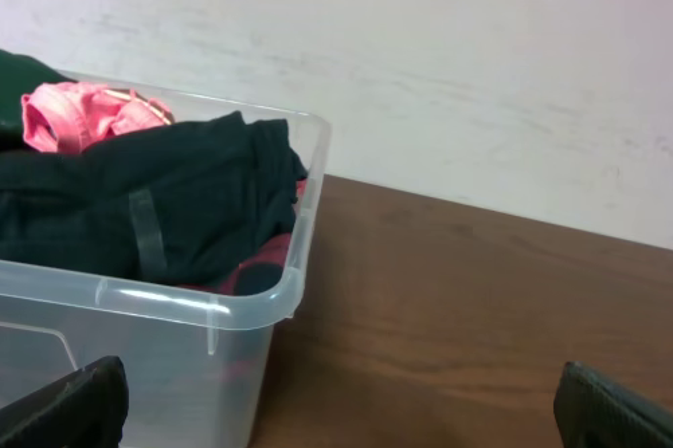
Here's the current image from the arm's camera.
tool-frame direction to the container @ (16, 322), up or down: Down.
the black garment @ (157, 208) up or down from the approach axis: Down.
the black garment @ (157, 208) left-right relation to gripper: Left.
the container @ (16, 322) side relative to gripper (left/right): Left.
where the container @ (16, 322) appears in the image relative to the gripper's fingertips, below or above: Above.
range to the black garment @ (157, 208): 25 cm.
